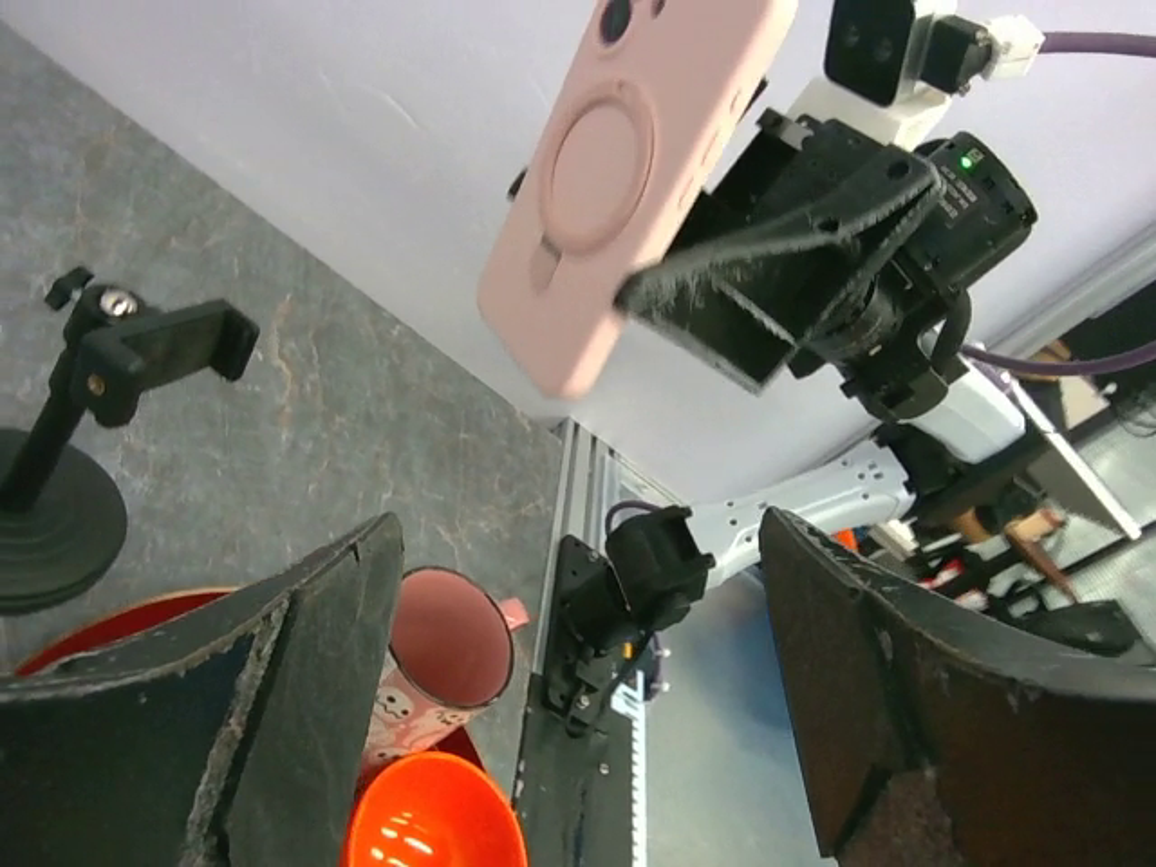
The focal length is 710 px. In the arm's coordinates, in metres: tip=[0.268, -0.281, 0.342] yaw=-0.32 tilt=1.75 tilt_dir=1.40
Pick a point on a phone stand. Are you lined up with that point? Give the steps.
Phone stand: at (62, 506)
Spot straight below the gripper: below the picture
Gap right in the picture: about -0.126 m
Gap up in the picture: about 0.180 m
Picture right, in the arm's axes = (cos(yaw), sin(yaw)) = (cos(-0.32), sin(-0.32)) = (0.949, -0.315)
Picture up, in the arm's axes = (-sin(yaw), cos(yaw)) = (0.315, 0.949)
Move = gap right * picture right + gap up * picture up = -0.126 * (0.949, -0.315) + 0.180 * (0.315, 0.949) = (-0.063, 0.211) m
Goal = tip + move = (0.268, -0.281) + (-0.063, 0.211) = (0.205, -0.070) m
Length of the move = sqrt((-0.063)^2 + 0.211^2) = 0.220 m
Lined up (within 0.02 m)? 0.220 >= 0.02, so no
